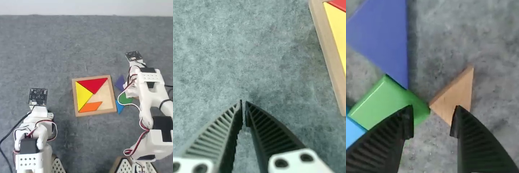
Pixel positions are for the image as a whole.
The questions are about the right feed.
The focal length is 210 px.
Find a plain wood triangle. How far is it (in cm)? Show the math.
Location: (454, 98)
Edge pixels: (449, 84), (470, 109)
Apparent span = √((470 - 449)² + (109 - 84)²) = 33 px
True span ≈ 2.0 cm
Depth = focal length · true span / apparent span = 210 · 2.0 / 33 = 12.7 cm
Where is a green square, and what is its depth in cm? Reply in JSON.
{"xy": [386, 100], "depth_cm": 12.1}
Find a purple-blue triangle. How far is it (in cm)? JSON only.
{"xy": [382, 30], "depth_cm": 10.7}
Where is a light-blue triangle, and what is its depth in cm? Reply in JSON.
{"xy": [346, 125], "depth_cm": 12.8}
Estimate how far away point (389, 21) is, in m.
0.105
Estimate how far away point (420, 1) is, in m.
0.110
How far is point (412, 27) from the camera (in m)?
0.115
